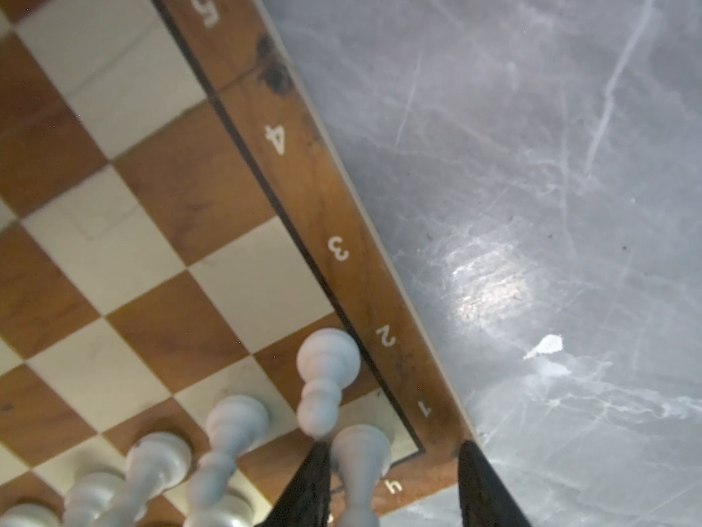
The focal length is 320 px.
- quick one: gripper goes right, does it move toward the white pawn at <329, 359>? Yes or no?
- no
- With the board at <164, 238> as the goal, is the required motion of the white pawn to the left or to the right in the image?
- left
- Which way, up or down in the image, would the board at <164, 238> have to slide to end up at the white pawn?
- down
